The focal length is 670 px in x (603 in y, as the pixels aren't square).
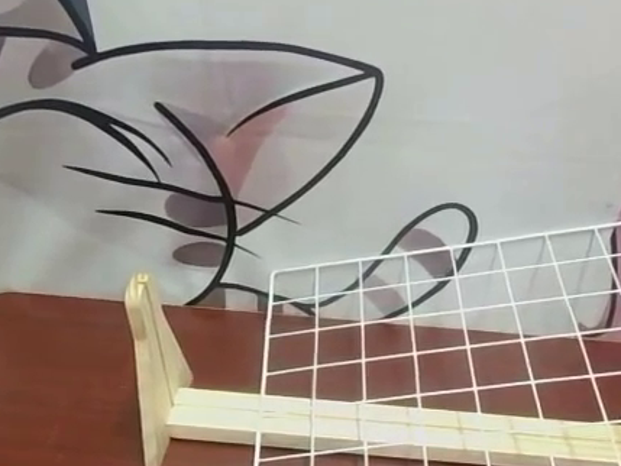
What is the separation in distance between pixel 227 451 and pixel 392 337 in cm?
25.0

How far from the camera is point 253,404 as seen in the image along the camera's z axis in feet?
2.001

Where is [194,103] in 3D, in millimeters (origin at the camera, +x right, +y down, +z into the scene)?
(-103, -127, 642)

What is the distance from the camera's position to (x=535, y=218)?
2.272 feet

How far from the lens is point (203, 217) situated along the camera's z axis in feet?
2.357

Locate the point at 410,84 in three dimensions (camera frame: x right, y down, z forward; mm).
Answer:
(89, -142, 614)

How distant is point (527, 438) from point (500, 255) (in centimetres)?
22.2

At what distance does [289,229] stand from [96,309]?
0.261m

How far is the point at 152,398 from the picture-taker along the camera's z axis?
57.3 centimetres

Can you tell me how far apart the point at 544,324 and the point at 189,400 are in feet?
1.390

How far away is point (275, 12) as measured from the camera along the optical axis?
58.5 centimetres

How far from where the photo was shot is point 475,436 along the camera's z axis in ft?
1.928

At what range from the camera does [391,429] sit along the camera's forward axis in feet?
1.979

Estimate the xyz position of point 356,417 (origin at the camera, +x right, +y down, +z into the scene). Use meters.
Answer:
(0.043, 0.192, 0.613)

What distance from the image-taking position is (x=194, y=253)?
0.751m

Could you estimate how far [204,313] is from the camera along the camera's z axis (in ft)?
2.605

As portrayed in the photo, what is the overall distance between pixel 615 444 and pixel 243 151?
1.519ft
